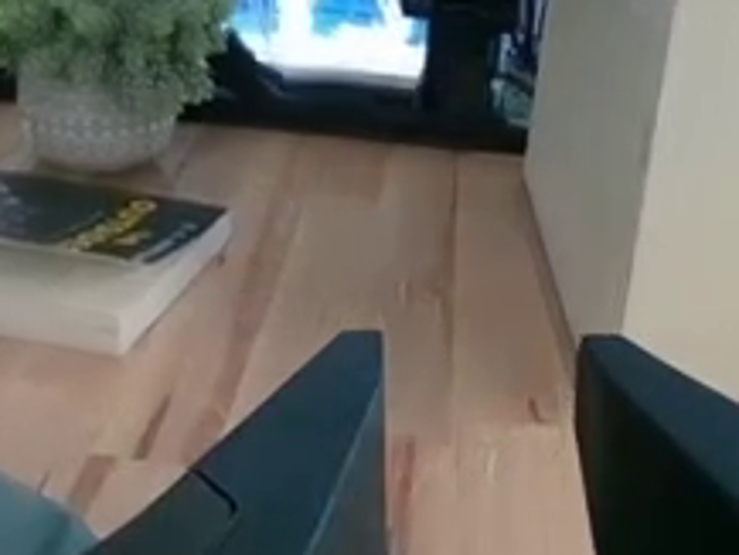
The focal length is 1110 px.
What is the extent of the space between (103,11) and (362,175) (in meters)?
0.19

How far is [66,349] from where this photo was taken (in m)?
0.48

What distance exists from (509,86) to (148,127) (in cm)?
25.5

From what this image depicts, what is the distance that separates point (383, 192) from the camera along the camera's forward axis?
677 millimetres

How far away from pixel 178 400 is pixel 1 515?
0.399 ft

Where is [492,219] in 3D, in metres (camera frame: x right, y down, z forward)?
(0.073, -0.035, 0.649)

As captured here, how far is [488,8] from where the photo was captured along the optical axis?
2.353 ft

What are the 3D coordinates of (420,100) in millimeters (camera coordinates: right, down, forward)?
(37, -128, 781)

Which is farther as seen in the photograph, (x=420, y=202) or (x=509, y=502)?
(x=420, y=202)

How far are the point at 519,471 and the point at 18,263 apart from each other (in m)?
0.24

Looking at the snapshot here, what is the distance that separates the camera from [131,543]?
6.6 centimetres

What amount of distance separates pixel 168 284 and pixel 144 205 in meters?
0.09

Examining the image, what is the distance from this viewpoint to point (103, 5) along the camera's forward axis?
23.82 inches

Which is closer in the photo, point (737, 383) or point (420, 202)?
point (737, 383)

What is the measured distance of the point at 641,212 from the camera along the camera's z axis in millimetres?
410

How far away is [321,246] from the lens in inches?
23.44

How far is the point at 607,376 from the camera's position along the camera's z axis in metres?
0.09

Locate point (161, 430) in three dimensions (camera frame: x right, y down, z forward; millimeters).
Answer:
(-79, 58, 428)

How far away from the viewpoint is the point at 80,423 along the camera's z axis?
42.8cm

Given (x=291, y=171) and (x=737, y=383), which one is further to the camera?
(x=291, y=171)

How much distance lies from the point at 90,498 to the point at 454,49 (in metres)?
0.45
